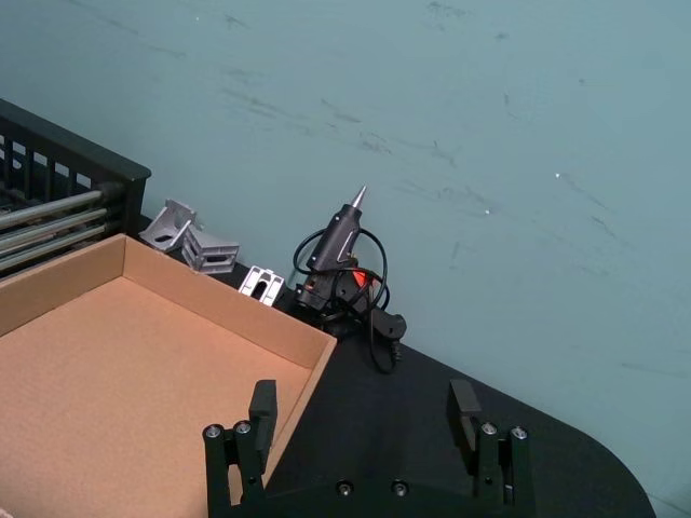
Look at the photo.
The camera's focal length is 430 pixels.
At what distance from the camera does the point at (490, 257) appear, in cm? Around 38.7cm.
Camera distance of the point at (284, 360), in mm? Around 348mm.
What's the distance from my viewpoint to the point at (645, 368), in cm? Around 38.1cm.
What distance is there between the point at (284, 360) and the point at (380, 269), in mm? Around 133mm.
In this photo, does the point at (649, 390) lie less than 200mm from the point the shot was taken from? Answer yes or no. No.
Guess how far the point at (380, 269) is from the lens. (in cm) Around 42.0cm.
